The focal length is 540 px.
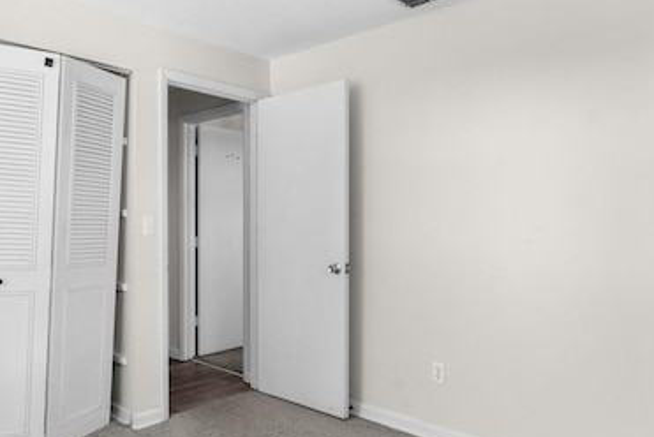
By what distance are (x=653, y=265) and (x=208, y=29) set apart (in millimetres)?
2661

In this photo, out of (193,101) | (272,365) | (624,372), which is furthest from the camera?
(193,101)

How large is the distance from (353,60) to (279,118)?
62cm

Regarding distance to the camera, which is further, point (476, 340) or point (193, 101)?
point (193, 101)

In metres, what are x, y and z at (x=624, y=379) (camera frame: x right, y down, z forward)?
(1.29, 0.70, 2.52)

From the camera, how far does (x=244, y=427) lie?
10.4 feet

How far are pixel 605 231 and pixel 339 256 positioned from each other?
4.65ft

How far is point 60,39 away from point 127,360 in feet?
6.04

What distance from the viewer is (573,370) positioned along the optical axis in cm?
266

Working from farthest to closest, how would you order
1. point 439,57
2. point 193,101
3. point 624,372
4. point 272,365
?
point 193,101 → point 272,365 → point 439,57 → point 624,372

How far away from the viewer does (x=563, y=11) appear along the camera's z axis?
8.75ft

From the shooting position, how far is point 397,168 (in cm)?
328

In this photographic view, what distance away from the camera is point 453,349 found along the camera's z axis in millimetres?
3049

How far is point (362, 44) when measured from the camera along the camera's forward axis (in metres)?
3.44

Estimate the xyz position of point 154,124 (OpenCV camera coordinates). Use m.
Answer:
(-1.05, -0.57, 3.19)

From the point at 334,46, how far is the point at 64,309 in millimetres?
2308

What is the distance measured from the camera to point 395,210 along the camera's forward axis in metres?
3.29

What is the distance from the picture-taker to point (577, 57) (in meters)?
2.63

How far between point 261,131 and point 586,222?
2122mm

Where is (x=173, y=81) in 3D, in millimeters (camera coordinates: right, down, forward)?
(-973, -862, 3319)

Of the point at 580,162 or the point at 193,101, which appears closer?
the point at 580,162

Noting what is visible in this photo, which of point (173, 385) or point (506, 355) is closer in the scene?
point (506, 355)

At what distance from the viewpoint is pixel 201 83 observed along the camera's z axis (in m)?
3.46
